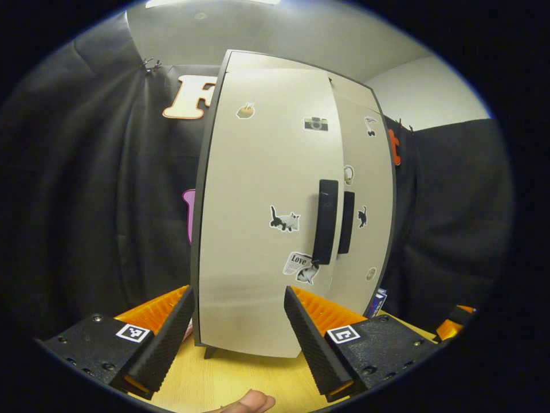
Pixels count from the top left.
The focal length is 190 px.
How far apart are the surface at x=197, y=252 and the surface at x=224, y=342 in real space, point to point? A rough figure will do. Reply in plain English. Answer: Measured point to point, the surface at x=197, y=252 and the surface at x=224, y=342 are 29 cm apart.
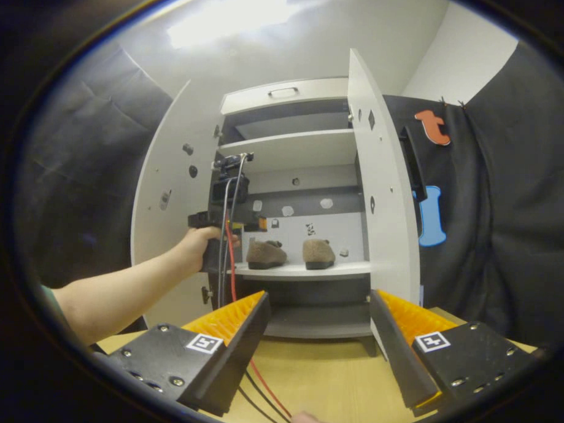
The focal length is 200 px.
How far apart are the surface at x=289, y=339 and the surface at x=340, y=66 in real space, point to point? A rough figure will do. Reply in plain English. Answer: Measured point to point, the surface at x=289, y=339 and the surface at x=340, y=66 are 239 cm apart.
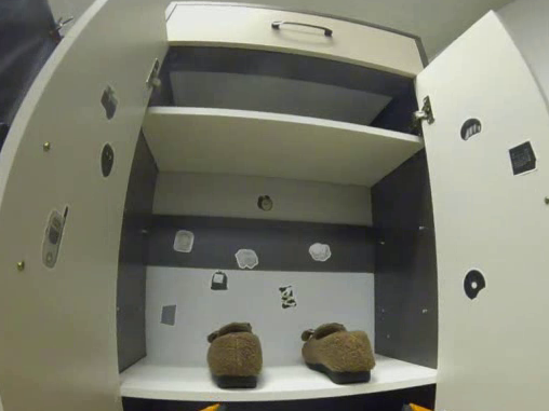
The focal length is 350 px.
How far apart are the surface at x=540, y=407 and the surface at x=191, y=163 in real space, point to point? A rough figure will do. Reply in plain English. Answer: Measured point to point, the surface at x=540, y=407 and the surface at x=191, y=163 are 75 cm apart.
